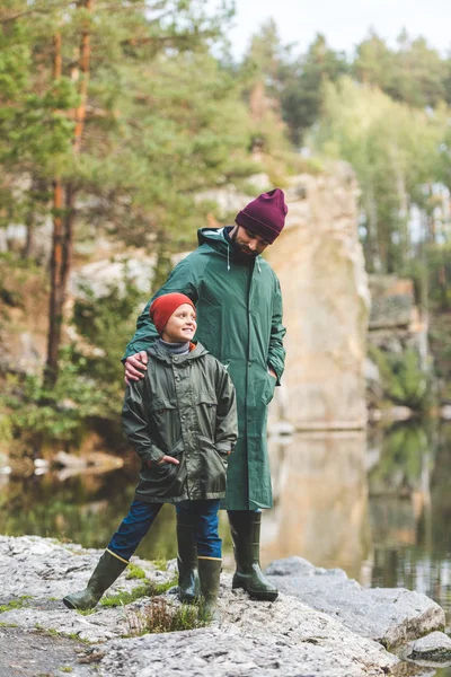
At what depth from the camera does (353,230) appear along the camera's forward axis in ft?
108

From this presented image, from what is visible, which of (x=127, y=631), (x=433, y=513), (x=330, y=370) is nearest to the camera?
(x=127, y=631)

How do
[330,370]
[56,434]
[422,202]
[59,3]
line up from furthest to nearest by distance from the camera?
[422,202] → [330,370] → [56,434] → [59,3]

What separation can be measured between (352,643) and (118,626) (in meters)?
1.07

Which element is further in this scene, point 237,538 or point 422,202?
point 422,202

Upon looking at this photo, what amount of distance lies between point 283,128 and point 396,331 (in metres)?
11.1

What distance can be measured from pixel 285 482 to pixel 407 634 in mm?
9859

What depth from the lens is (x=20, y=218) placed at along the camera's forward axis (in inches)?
571

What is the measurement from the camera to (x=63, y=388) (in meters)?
17.0

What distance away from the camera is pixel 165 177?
17125mm

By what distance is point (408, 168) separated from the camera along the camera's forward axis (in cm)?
4753

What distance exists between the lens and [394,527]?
33.3 feet

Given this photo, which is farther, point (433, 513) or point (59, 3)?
point (59, 3)

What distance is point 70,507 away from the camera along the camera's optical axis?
11.7 m

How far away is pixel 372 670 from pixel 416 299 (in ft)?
141

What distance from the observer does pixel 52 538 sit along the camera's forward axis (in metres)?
7.00

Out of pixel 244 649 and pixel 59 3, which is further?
pixel 59 3

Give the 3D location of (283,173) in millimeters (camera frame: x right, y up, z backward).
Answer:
(1895, 5391, -30344)

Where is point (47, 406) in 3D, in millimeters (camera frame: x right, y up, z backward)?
(-3199, -1229, -16750)

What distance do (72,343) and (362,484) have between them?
266 inches

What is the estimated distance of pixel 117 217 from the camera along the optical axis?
58.9 feet

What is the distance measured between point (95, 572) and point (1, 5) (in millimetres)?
10163

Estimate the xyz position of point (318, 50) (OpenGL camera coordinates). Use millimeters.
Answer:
(5669, 17555, -56656)
